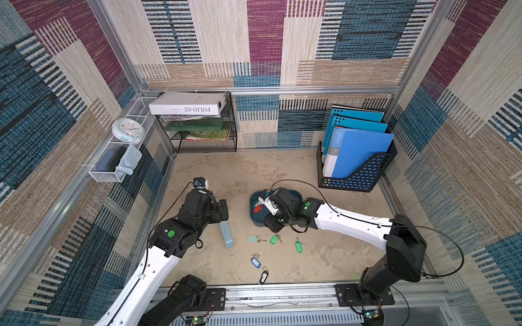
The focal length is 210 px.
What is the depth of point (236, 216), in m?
0.962
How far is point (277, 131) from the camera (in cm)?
117.7
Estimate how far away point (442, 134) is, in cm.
76.0
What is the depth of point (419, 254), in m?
0.462
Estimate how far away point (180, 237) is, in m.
0.459
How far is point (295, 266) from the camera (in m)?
0.828
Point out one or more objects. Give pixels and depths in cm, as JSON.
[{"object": "aluminium front rail", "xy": [418, 303], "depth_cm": 73.5}, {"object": "round white clock", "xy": [128, 129], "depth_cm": 76.3}, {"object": "black wire shelf rack", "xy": [187, 133], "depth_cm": 104.3}, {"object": "black mesh file holder", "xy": [363, 179], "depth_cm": 97.4}, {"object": "blue clip file folder", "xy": [350, 149], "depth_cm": 89.1}, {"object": "white folio box", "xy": [195, 102], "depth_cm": 83.2}]
